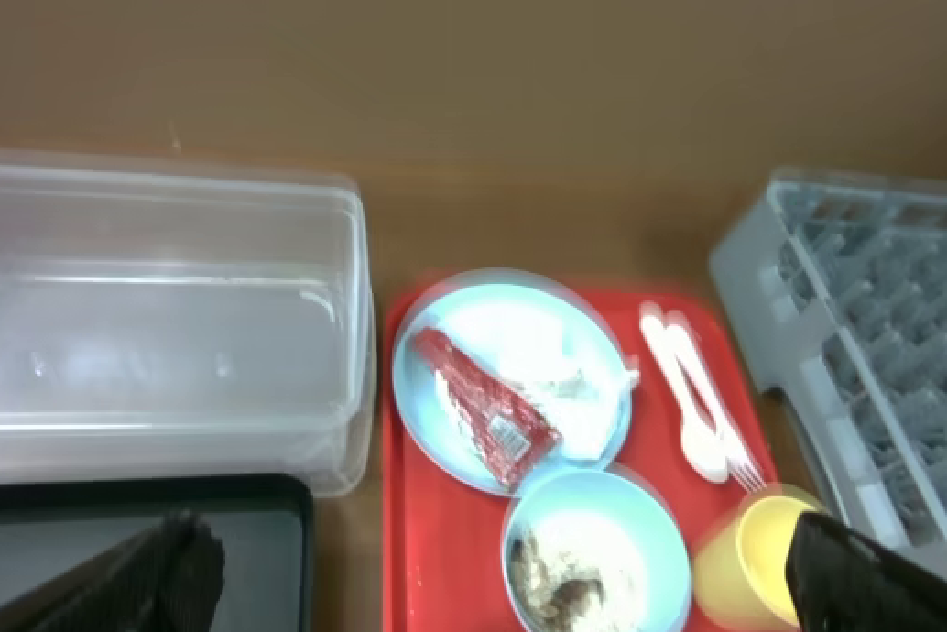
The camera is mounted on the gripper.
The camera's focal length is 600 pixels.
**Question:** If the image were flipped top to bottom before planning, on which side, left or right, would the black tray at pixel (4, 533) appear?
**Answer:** left

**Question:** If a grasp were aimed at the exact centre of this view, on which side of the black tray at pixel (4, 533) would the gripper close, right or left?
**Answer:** right

